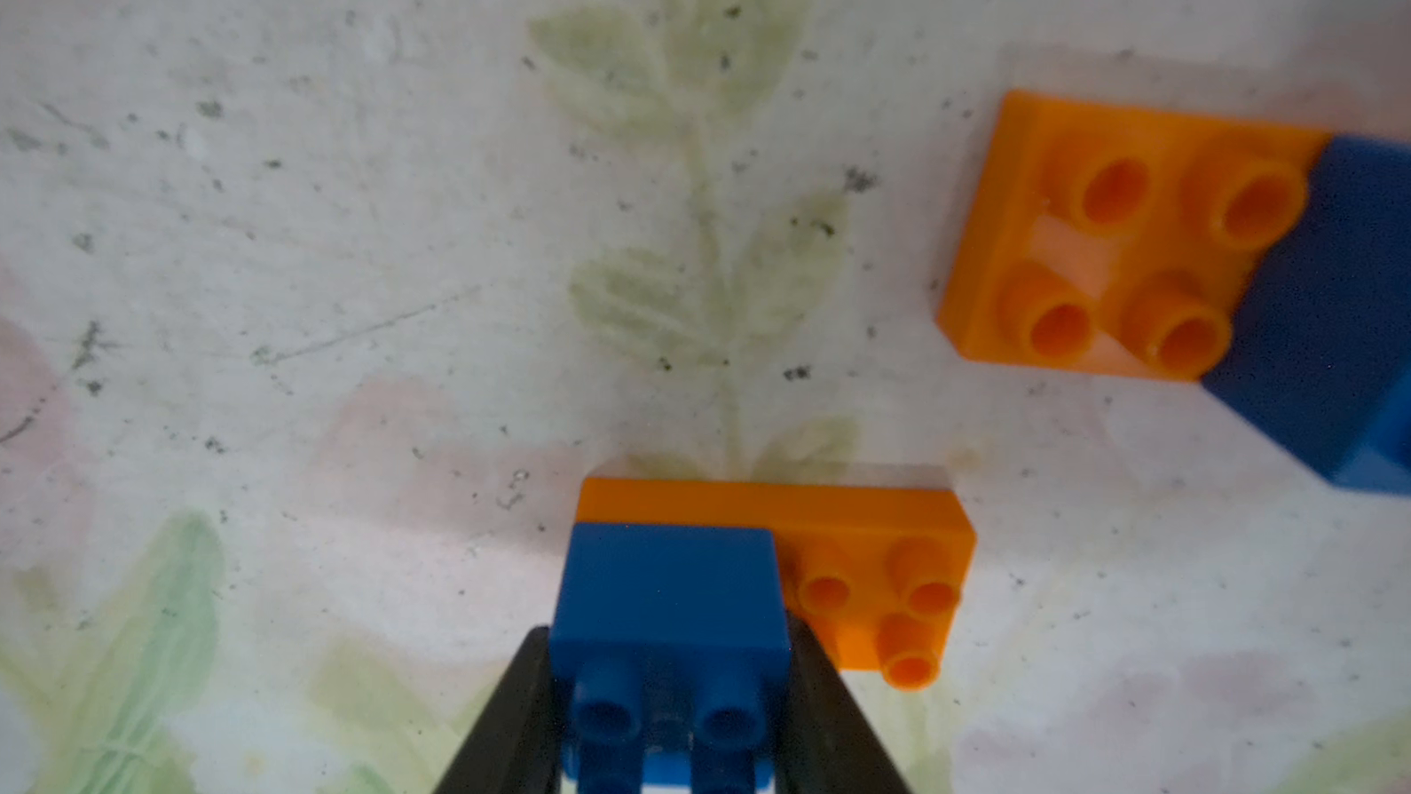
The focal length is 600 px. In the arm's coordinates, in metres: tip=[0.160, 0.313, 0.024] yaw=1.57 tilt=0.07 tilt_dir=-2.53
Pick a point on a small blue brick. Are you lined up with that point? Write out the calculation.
Small blue brick: at (1351, 361)
Where the gripper would land: (663, 656)
Error right in the picture ≈ 0.072 m
Error up in the picture ≈ 0.055 m
Picture right, in the arm's axes = (cos(yaw), sin(yaw)) = (cos(1.57), sin(1.57)) = (0.001, 1.000)
Picture up, in the arm's axes = (-sin(yaw), cos(yaw)) = (-1.000, 0.001)
Move = error right * picture right + error up * picture up = 0.072 * (0.001, 1.000) + 0.055 * (-1.000, 0.001) = (-0.055, 0.072) m
New position = tip + move = (0.160, 0.313) + (-0.055, 0.072) = (0.105, 0.385) m
Distance to move = sqrt((-0.055)^2 + 0.072^2) = 0.091 m
Lined up (within 0.02 m)? 0.091 >= 0.02, so no
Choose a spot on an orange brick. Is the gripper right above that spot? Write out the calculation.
Orange brick: at (1132, 210)
Where the gripper would land: (663, 656)
Error right in the picture ≈ 0.051 m
Error up in the picture ≈ 0.068 m
Picture right, in the arm's axes = (cos(yaw), sin(yaw)) = (cos(1.57), sin(1.57)) = (0.001, 1.000)
Picture up, in the arm's axes = (-sin(yaw), cos(yaw)) = (-1.000, 0.001)
Move = error right * picture right + error up * picture up = 0.051 * (0.001, 1.000) + 0.068 * (-1.000, 0.001) = (-0.068, 0.051) m
New position = tip + move = (0.160, 0.313) + (-0.068, 0.051) = (0.092, 0.364) m
Distance to move = sqrt((-0.068)^2 + 0.051^2) = 0.085 m
Lined up (within 0.02 m)? 0.085 >= 0.02, so no
